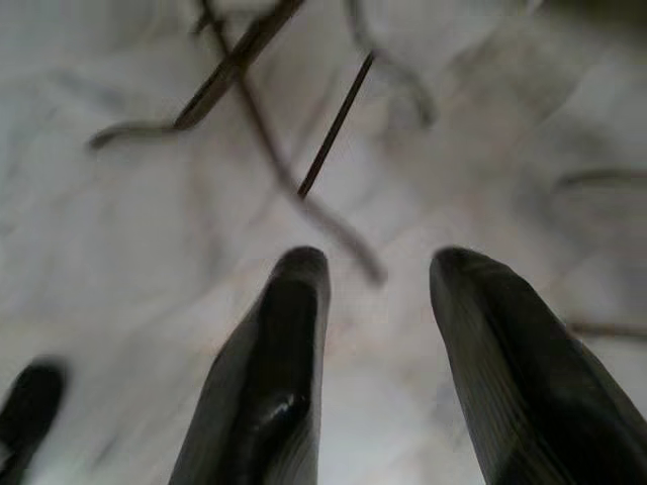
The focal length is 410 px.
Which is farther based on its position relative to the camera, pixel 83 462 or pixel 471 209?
pixel 471 209

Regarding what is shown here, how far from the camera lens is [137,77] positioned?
90.8 cm

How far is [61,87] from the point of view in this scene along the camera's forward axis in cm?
87.3

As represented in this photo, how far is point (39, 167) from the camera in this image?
82.5cm

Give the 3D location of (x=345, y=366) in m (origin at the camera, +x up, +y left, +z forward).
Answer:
(-0.221, -0.037, 0.705)

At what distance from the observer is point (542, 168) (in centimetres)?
100.0

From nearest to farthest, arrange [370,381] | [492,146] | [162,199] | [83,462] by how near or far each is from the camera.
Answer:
[83,462] < [370,381] < [162,199] < [492,146]

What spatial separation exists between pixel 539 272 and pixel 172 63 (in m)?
0.938

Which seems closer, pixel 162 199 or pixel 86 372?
pixel 86 372

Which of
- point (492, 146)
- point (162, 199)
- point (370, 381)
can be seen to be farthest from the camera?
point (492, 146)

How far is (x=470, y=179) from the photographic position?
0.936m

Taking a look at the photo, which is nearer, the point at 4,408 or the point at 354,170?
the point at 4,408

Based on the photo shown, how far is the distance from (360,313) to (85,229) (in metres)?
0.559

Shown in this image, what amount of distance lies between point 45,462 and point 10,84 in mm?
752

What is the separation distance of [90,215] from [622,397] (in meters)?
0.903

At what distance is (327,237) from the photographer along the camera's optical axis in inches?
31.88

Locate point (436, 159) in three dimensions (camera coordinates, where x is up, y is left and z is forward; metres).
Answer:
(0.183, -0.260, 0.946)

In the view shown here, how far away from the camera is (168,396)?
0.632 meters

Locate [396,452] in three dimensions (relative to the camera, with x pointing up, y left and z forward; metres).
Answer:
(-0.348, -0.118, 0.661)

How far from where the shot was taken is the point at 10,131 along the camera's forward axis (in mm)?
834

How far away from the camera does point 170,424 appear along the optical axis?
0.615 metres

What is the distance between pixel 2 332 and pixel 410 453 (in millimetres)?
678

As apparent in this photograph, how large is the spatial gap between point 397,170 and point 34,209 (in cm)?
75.0
